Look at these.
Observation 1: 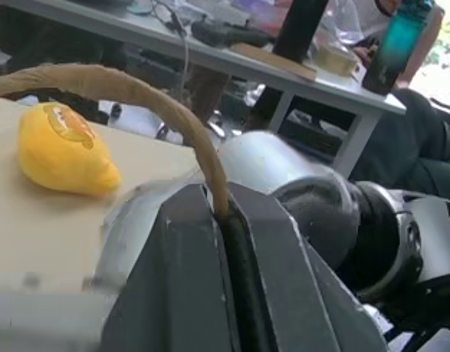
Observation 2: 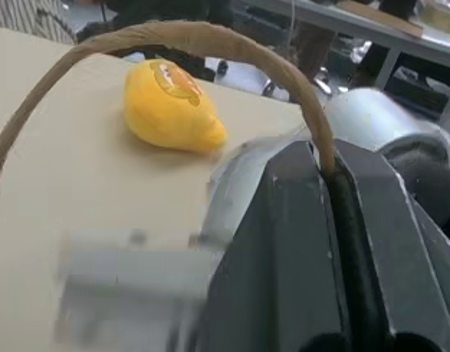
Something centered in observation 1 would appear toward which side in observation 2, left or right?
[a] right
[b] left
a

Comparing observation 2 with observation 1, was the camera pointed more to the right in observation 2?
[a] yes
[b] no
b

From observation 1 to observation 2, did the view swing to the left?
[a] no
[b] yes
b

